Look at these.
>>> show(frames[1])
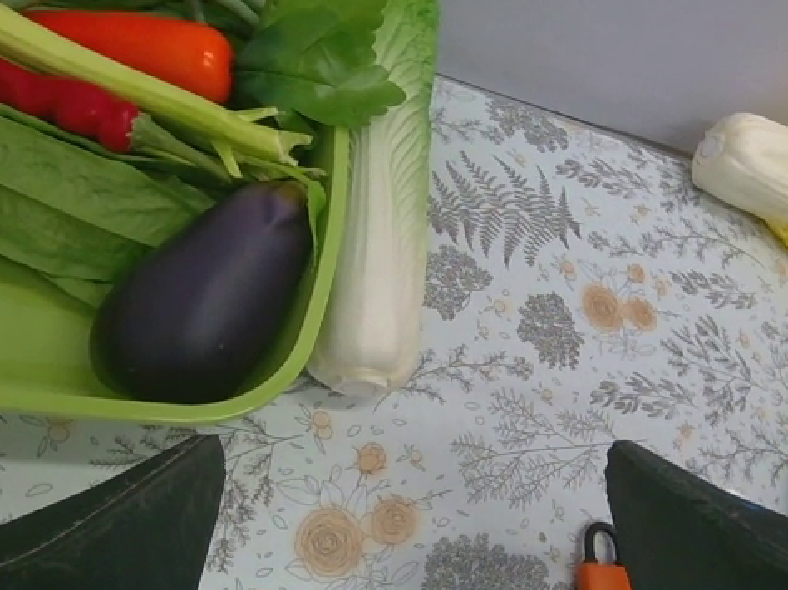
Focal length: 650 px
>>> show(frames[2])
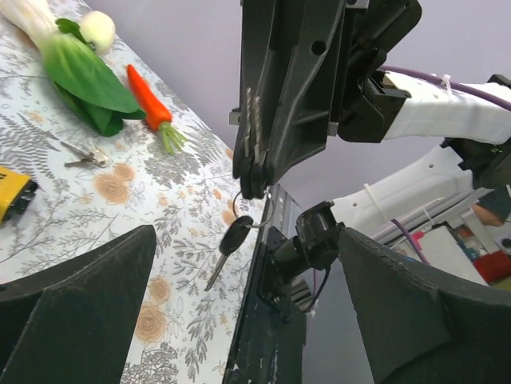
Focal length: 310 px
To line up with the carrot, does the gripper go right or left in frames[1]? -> left
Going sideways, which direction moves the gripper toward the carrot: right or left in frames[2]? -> left
